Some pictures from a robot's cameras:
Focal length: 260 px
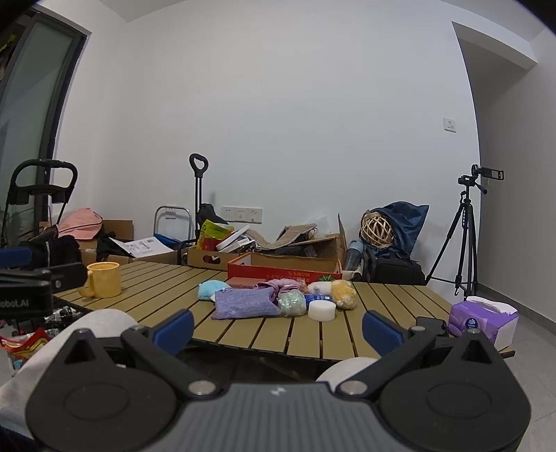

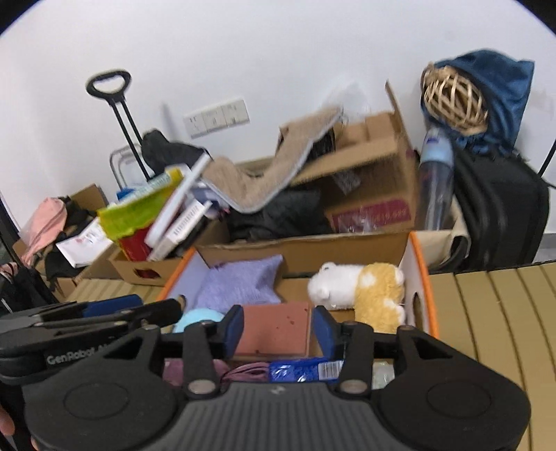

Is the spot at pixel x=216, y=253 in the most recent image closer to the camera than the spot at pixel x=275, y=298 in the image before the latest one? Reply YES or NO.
YES

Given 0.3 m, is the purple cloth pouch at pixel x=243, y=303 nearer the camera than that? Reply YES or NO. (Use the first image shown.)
NO

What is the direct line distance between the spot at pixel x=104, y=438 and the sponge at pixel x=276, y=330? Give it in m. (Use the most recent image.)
0.26

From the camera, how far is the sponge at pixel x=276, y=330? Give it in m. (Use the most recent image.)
0.29

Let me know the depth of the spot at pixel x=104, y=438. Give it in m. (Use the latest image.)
0.03

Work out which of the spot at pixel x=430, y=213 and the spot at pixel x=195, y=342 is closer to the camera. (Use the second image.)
spot at pixel x=195, y=342

